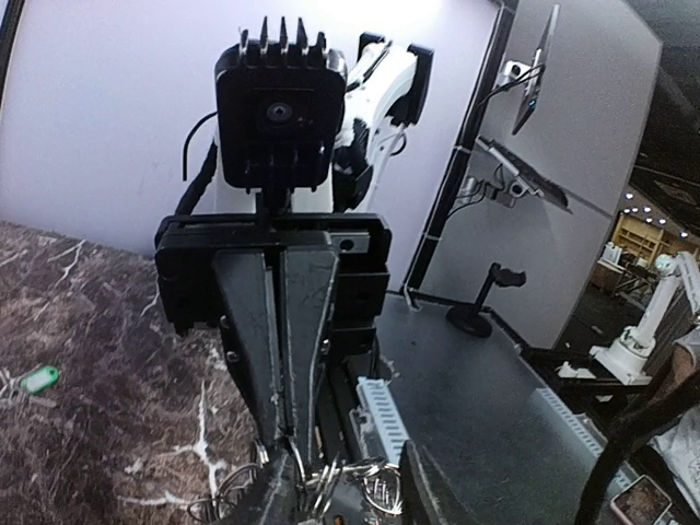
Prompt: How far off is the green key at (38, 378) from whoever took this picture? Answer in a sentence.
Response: The camera sees the green key at (38, 378) at a depth of 29 centimetres.

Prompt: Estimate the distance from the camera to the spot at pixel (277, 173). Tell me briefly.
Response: The spot at pixel (277, 173) sits 12 centimetres from the camera.

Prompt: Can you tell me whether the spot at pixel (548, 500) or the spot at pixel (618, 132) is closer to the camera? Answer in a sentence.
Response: Of the spot at pixel (548, 500) and the spot at pixel (618, 132), the shallower in depth is the spot at pixel (548, 500).

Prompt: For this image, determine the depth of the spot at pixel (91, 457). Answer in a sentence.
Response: The distance between the lens and the spot at pixel (91, 457) is 25 centimetres.

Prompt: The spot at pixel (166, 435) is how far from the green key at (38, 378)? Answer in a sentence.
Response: The actual distance between the green key at (38, 378) and the spot at pixel (166, 435) is close to 15 centimetres.

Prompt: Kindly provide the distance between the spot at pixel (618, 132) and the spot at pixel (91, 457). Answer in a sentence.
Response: The Euclidean distance from the spot at pixel (618, 132) to the spot at pixel (91, 457) measures 158 centimetres.

